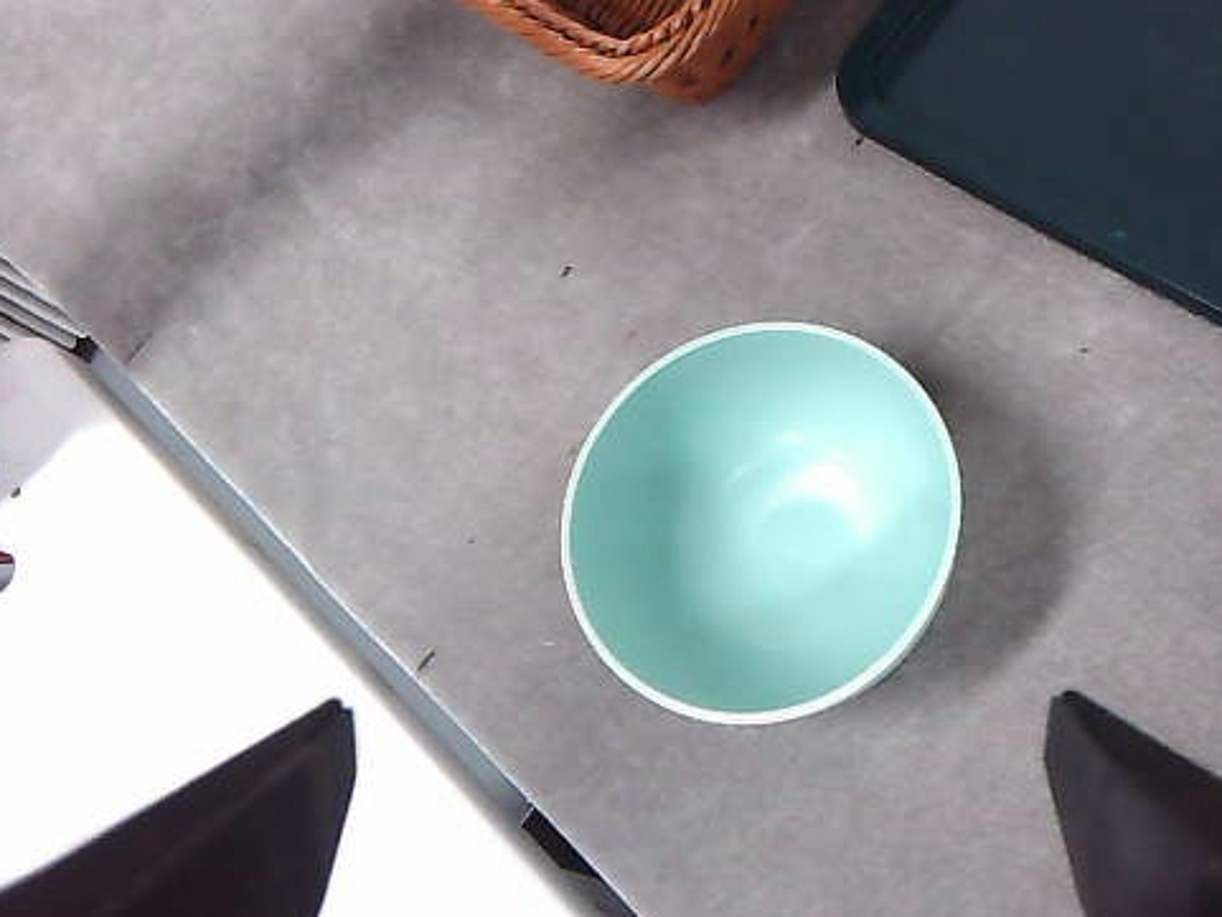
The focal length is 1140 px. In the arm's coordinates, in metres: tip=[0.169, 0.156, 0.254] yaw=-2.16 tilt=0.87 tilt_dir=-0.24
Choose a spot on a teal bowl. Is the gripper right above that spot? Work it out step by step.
Teal bowl: pixel (760, 516)
Going straight down, the gripper lands at: (1009, 895)
Offset right in the image ≈ -0.066 m
Offset up in the image ≈ 0.116 m
Image right, in the arm's axes = (cos(yaw), sin(yaw)) = (cos(-2.16), sin(-2.16)) = (-0.556, -0.831)
Image up, in the arm's axes = (-sin(yaw), cos(yaw)) = (0.831, -0.556)
Move = offset right × image right + offset up × image up = -0.066 × (-0.556, -0.831) + 0.116 × (0.831, -0.556) = (0.133, -0.010) m
Target = tip + move = (0.169, 0.156) + (0.133, -0.010) = (0.302, 0.146) m
Distance to move = √(0.133² + (-0.010)²) = 0.133 m
Lined up (within 0.02 m)? 0.133 ≥ 0.02, so no
